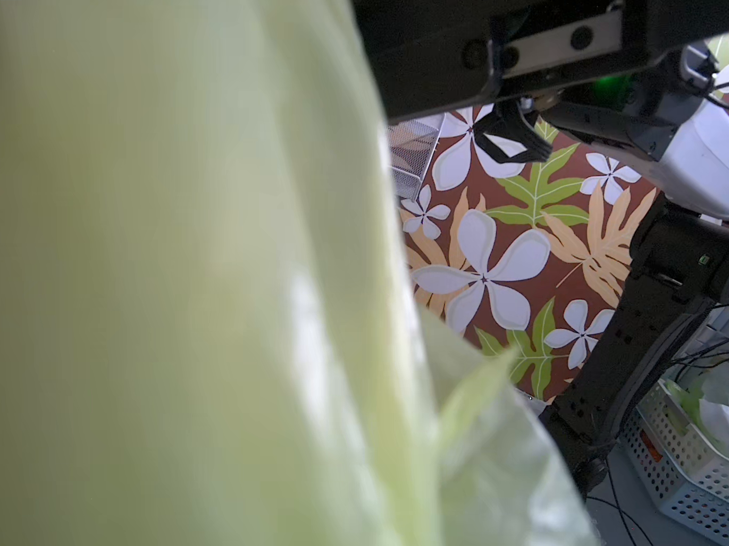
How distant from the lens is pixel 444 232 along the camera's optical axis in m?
0.714

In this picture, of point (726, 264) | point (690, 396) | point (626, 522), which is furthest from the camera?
point (690, 396)

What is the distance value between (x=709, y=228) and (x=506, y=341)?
1.581 feet

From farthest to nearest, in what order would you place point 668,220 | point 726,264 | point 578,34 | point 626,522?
point 626,522, point 668,220, point 726,264, point 578,34

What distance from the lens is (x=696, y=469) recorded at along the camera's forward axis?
0.578 m

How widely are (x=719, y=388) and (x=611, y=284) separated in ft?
0.793

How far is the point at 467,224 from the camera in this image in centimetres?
70.2

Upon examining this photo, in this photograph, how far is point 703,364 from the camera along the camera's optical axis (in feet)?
2.239

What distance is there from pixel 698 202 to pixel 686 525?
0.634 m

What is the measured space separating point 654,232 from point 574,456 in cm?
26.5

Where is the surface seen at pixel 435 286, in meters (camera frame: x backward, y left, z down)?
(-0.755, -0.152, 0.026)

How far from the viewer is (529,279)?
2.356 feet

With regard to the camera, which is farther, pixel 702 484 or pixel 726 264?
pixel 702 484

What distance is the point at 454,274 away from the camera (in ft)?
2.426

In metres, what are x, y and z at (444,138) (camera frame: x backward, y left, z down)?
(-0.660, -0.150, -0.235)

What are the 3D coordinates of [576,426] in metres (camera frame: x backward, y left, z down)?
(-0.434, -0.262, 0.177)

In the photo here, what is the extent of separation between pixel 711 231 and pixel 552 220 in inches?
14.38

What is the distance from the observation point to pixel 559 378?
779 millimetres

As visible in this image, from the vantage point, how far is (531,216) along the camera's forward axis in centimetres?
68.0

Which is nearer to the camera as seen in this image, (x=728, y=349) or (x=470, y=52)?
(x=470, y=52)

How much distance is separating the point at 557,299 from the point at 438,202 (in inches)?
12.29

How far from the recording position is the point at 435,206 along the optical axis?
70.1cm

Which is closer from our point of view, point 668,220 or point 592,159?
point 668,220
